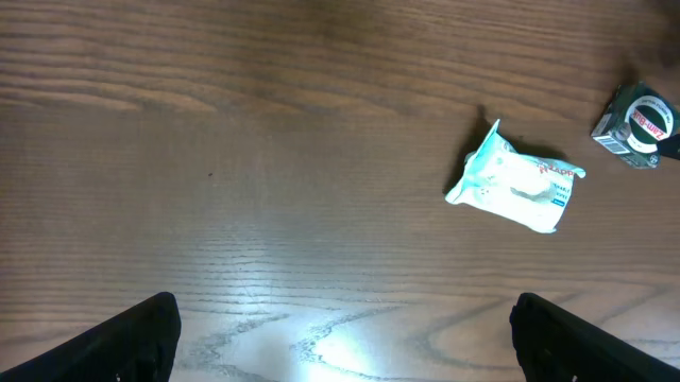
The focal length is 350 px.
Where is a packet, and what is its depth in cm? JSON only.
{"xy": [515, 185], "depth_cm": 30.7}
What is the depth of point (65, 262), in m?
0.284
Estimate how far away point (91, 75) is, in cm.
28.0
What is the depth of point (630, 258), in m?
0.371
